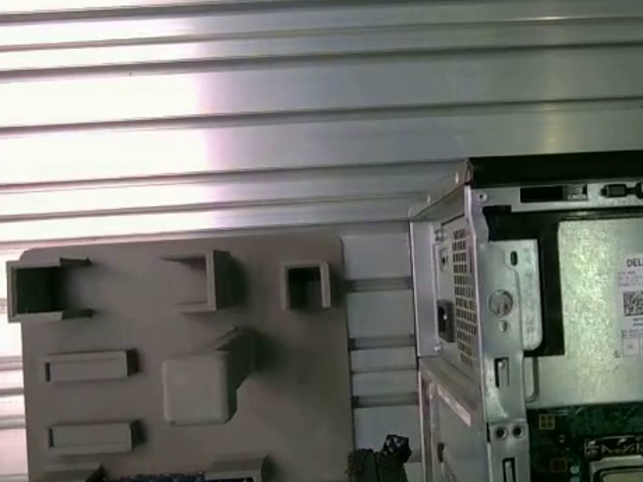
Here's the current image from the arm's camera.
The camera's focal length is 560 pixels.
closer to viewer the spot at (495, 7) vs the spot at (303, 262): spot at (303, 262)
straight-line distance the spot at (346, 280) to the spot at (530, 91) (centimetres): 18.6
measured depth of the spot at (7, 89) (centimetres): 39.3
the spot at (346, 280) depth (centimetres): 38.0
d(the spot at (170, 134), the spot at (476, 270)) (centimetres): 25.7
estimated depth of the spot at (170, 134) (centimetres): 38.8
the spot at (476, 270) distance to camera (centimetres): 20.9
